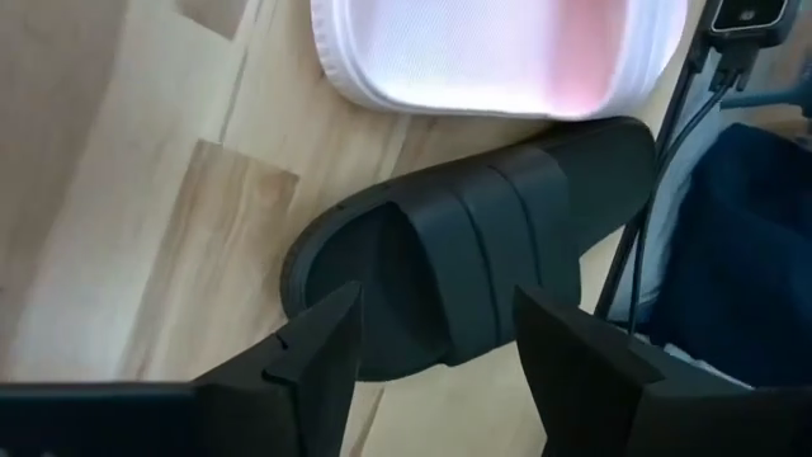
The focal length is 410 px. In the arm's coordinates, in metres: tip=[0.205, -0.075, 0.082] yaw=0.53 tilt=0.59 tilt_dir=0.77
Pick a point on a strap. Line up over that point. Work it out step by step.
Strap: pixel (489, 248)
Spot straight below the gripper: (319, 237)
Gap right in the picture ~ 0.076 m
Gap up in the picture ~ -0.010 m
Picture right, in the arm's axes = (cos(yaw), sin(yaw)) = (cos(0.53), sin(0.53)) = (0.863, 0.506)
Picture up, in the arm's axes = (-sin(yaw), cos(yaw)) = (-0.506, 0.863)
Move = gap right * picture right + gap up * picture up = 0.076 * (0.863, 0.506) + (-0.010) * (-0.506, 0.863) = (0.071, 0.030) m
New position = tip + move = (0.205, -0.075) + (0.071, 0.030) = (0.276, -0.045) m
Length of the move = sqrt(0.071**2 + 0.030**2) = 0.077 m
Lined up already (within 0.02 m)? 0.077 >= 0.02, so no
